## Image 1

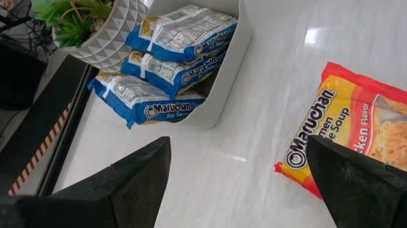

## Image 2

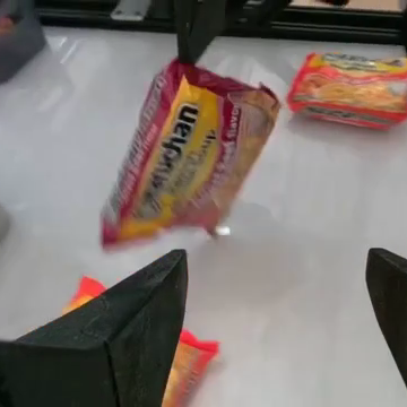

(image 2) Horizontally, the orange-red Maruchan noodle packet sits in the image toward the right.
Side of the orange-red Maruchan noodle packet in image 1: right.
